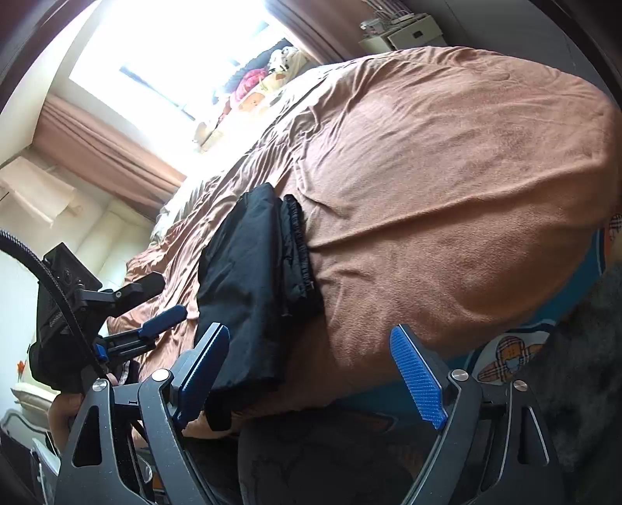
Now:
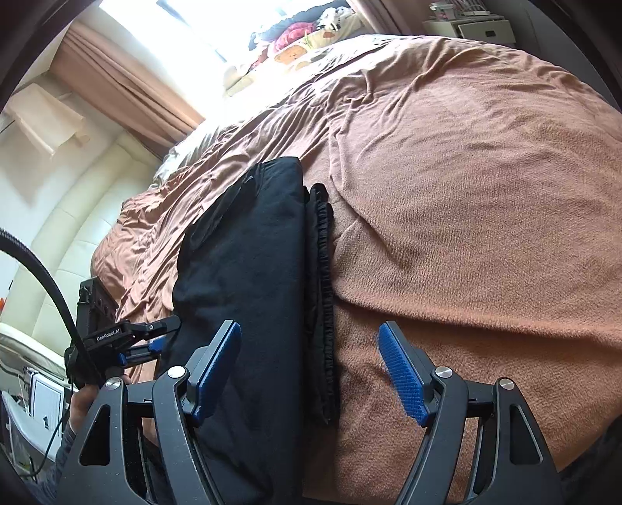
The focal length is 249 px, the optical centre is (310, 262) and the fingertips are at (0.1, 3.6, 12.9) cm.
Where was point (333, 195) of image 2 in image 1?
[301, 199]
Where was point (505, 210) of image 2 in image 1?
[401, 165]
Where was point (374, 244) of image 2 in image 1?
[328, 214]
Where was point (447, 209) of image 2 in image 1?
[367, 179]
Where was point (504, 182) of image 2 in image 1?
[400, 150]
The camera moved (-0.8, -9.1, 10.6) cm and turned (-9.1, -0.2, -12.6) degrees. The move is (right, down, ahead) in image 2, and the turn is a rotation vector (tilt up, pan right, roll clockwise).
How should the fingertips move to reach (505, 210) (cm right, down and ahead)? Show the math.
In image 1: (401, 165)
Lens distortion: too large to triangulate
Estimated depth ≈ 14.2 cm
Right of the camera ≈ 14.9 cm
Down from the camera ≈ -4.0 cm
Offset = (right, down, depth) − fingertips = (14.9, -4.0, 14.2) − (0.1, 3.6, 12.9) = (14.8, -7.6, 1.3) cm
Is that point where the fingertips would close? no
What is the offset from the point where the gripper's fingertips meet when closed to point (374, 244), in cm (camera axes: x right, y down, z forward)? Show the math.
In image 1: (328, 214)
Lens distortion: small
Corrected for the turn = (328, 214) rotated by (9.1, 0.2, 12.6) degrees = (345, 177)
Parallax in y = 177 − 244 = -67 px
Pixels from centre = 177 − 262 = -85 px
Depth = (focal length × move down − pixels from centre × move ahead) ÷ parallax = (249 × (-9.1) − (-85) × 10.6) ÷ (-67) = (-2265.9 − (-901)) ÷ (-67) = -1364.9 ÷ (-67) = 20.4 cm
Right of the camera ≈ 5.4 cm
Down from the camera ≈ -1.5 cm
Offset = (right, down, depth) − fingertips = (5.4, -1.5, 20.4) − (0.1, 3.6, 12.9) = (5.3, -5.1, 7.5) cm
Is that point where the fingertips would close? no
